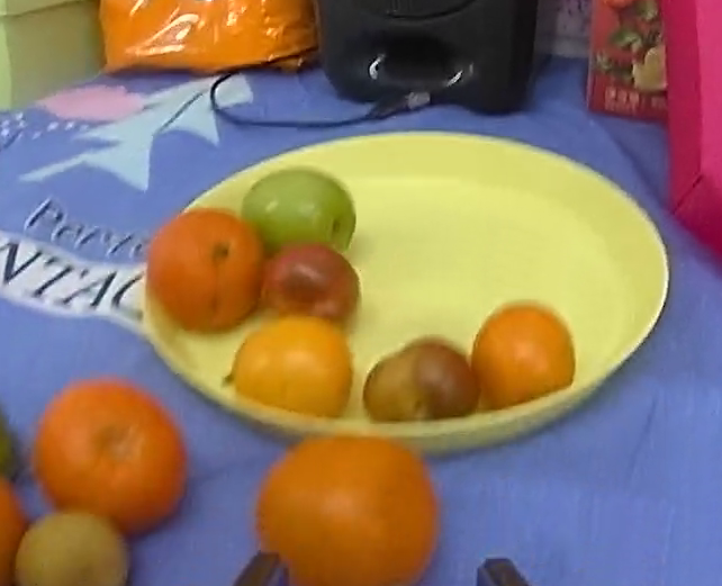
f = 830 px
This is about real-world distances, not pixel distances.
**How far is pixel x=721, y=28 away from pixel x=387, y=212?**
approx. 6.1 inches

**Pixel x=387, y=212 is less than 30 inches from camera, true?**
yes

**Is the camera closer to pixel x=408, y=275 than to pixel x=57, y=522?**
no

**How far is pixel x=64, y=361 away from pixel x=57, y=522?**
approx. 4.1 inches

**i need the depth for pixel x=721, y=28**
approx. 10.7 inches

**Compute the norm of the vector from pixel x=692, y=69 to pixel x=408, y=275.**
approx. 5.2 inches

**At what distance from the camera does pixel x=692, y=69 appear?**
approx. 11.1 inches

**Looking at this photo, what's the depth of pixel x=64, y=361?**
approx. 11.1 inches

